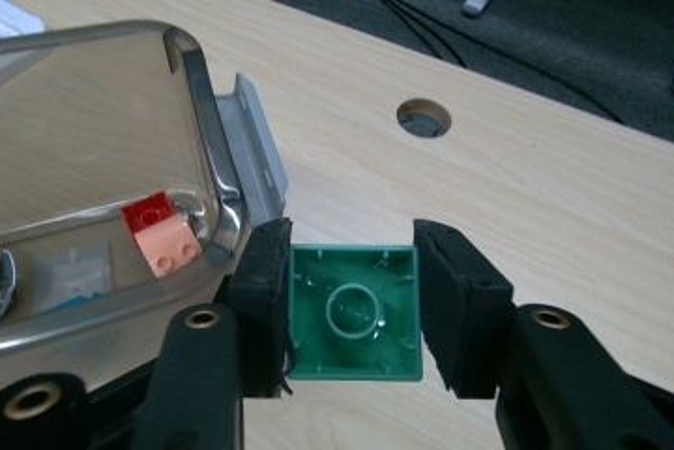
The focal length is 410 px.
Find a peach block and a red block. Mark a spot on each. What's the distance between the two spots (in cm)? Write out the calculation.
Peach block: at (169, 248), depth ≈ 25.2 cm
Red block: at (148, 214), depth ≈ 27.6 cm
Gap across the image ≈ 3.1 cm
Depth gap = 27.6 − 25.2 = 2.4 cm
Total distance = √(gap across the image² + depth gap²) = √(3.1² + 2.4²) = 3.9 cm
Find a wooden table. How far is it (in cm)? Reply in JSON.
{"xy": [528, 188], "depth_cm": 33.2}
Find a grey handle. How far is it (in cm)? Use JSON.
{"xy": [255, 149], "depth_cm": 20.5}
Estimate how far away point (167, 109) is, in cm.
25.5
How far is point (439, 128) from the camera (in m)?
0.373
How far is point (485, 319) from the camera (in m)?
0.073
